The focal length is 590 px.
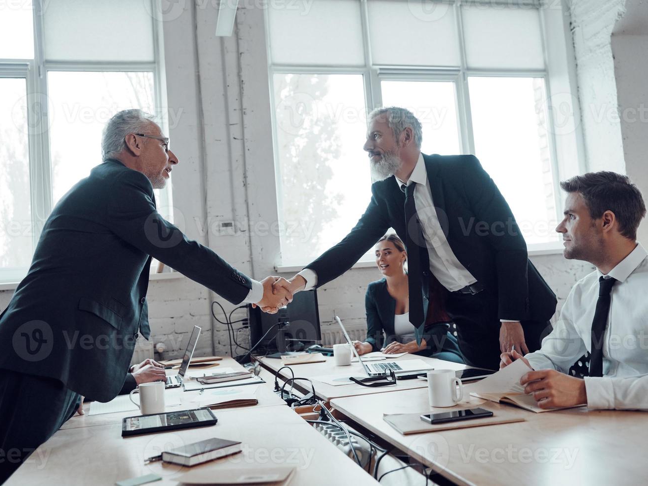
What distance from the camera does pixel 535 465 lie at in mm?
972

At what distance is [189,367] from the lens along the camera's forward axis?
3.18 metres

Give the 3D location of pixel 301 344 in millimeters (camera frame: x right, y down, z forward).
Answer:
(-139, 622, 3592)

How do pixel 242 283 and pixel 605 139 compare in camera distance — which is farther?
pixel 605 139

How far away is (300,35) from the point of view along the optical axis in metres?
4.78

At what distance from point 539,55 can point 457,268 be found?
372cm

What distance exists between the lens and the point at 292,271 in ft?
14.2

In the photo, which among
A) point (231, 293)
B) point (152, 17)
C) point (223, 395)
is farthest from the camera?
point (152, 17)

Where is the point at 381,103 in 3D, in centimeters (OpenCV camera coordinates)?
(48, -117, 494)

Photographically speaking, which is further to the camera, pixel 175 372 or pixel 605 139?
pixel 605 139

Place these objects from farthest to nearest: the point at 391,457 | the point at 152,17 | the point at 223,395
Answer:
1. the point at 152,17
2. the point at 223,395
3. the point at 391,457

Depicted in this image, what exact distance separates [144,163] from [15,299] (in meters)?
0.74

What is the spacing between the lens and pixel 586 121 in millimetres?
5041

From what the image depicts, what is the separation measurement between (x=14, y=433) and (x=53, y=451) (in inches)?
12.3

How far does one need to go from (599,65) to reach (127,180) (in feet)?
14.3

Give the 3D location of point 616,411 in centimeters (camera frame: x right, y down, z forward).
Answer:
(65, 38, 131)

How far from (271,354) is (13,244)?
206cm

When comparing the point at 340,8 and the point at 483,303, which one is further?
the point at 340,8

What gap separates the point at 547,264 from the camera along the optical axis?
16.0 feet

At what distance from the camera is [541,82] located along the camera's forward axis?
5.37 metres

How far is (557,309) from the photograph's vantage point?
5.02 m

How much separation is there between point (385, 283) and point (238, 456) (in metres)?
2.63

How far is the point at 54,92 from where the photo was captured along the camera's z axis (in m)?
4.32
